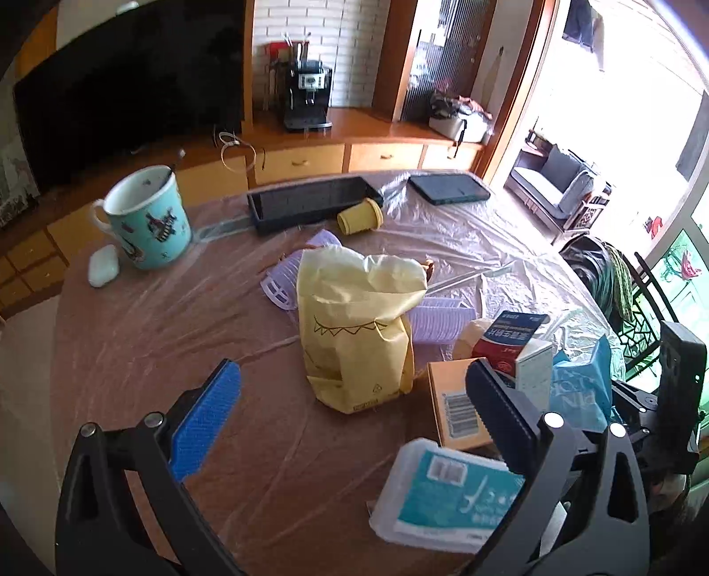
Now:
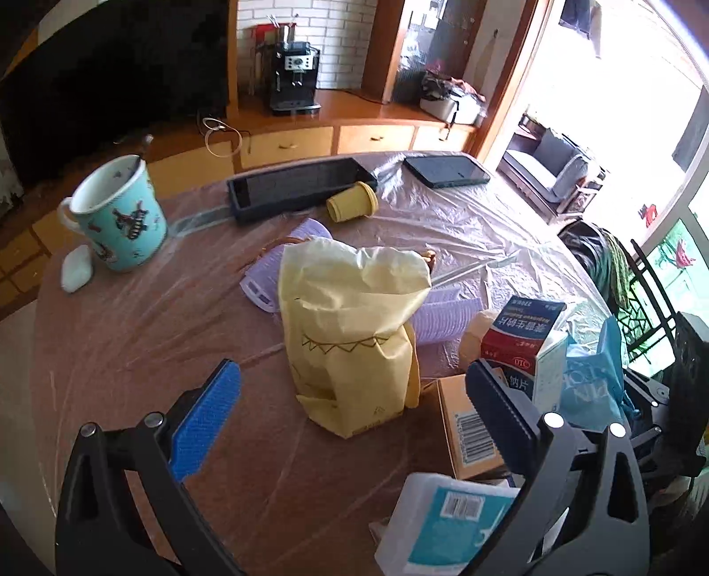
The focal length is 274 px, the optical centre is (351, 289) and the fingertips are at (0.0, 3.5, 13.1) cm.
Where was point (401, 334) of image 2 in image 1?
[398, 325]
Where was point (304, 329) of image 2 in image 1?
[317, 318]
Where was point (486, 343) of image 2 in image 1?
[477, 351]
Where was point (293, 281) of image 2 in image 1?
[309, 280]
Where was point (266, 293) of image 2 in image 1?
[284, 293]
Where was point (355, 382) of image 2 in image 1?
[358, 363]
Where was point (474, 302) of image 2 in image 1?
[468, 311]
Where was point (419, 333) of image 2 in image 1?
[416, 331]
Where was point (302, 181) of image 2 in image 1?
[315, 198]
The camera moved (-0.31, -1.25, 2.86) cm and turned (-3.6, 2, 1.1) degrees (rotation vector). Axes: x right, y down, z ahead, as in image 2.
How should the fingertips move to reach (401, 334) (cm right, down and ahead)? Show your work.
In image 1: (398, 325)
Lens distortion: small
Without the rotation = (398, 325) rotated by (3.6, -2, -1.1) degrees = (388, 307)
Shift in y = 307 - 334 = -27 px
Pixels from centre = 307 - 289 = 18 px
Depth = (focal length * move down - pixels from centre * move ahead) / shift = (274 * (-1.25) - 18 * 2.86) / (-27) = (-342.5 - 51.48) / (-27) = -393.98 / (-27) = 14.6 cm
Right of the camera = (x - centre x) * depth / focal length = (401 - 351) * 14.6 / 274 = 2.7 cm
Down from the camera = (y - centre y) * depth / focal length = (334 - 289) * 14.6 / 274 = 2.4 cm
From the fingertips = (right, down, depth) - fingertips = (2.7, 2.4, 14.6) - (0.0, 3.5, 13.1) = (2.7, -1.1, 1.5) cm
Between the fingers? no
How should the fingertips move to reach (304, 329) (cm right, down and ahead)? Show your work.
In image 1: (317, 318)
Lens distortion: small
Without the rotation = (317, 318) rotated by (3.6, -2, -1.1) degrees = (308, 302)
Shift in y = 302 - 329 = -27 px
Pixels from centre = 302 - 289 = 13 px
Depth = (focal length * move down - pixels from centre * move ahead) / shift = (274 * (-1.25) - 13 * 2.86) / (-27) = (-342.5 - 37.18) / (-27) = -379.68 / (-27) = 14.1 cm
Right of the camera = (x - centre x) * depth / focal length = (304 - 351) * 14.1 / 274 = -2.4 cm
Down from the camera = (y - centre y) * depth / focal length = (329 - 289) * 14.1 / 274 = 2.1 cm
From the fingertips = (right, down, depth) - fingertips = (-2.4, 2.1, 14.1) - (0.0, 3.5, 13.1) = (-2.4, -1.4, 1.0) cm
Between the fingers? maybe
